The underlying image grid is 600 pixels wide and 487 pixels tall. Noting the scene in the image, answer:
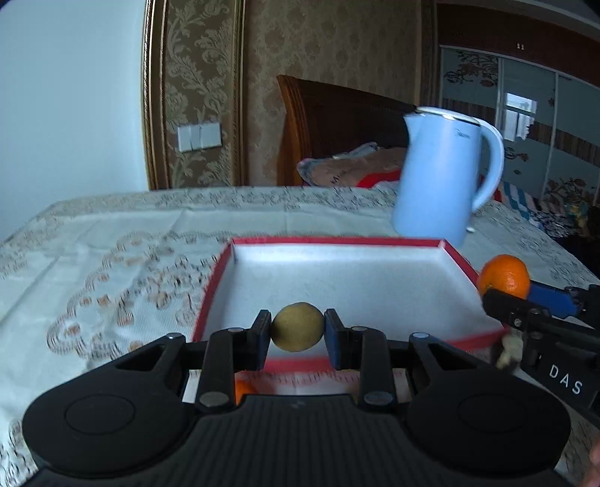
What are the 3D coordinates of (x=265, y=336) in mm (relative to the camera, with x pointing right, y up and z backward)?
(-14, -40, -123)

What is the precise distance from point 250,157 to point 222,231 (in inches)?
32.92

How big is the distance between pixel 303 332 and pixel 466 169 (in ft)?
1.374

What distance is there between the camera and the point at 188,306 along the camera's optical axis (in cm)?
29.9

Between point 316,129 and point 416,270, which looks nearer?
point 416,270

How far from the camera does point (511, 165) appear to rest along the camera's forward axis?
2605 millimetres

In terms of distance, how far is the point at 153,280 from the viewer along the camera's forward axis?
0.333 meters

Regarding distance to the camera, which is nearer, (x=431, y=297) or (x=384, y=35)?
(x=431, y=297)

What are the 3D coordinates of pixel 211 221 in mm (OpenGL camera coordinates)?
(-155, 50, -493)

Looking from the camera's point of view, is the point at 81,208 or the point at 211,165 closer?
the point at 81,208

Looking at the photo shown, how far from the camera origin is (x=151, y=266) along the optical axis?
360 mm

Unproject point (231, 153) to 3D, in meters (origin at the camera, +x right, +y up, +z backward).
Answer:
(-0.263, 0.386, -1.064)

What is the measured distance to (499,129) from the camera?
2.525m

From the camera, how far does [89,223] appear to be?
48.4 cm

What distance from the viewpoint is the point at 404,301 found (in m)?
0.314

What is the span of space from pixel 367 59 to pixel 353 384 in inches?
79.22

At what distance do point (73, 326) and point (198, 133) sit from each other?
85.5 cm

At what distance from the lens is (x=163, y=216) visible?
1.673ft

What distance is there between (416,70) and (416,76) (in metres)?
0.071

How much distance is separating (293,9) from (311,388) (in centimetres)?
153.1

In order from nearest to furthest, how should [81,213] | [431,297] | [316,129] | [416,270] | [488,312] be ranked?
1. [488,312]
2. [431,297]
3. [416,270]
4. [81,213]
5. [316,129]

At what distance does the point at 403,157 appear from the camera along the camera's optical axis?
62.07 inches

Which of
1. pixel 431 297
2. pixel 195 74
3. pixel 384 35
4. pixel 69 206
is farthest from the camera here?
pixel 384 35
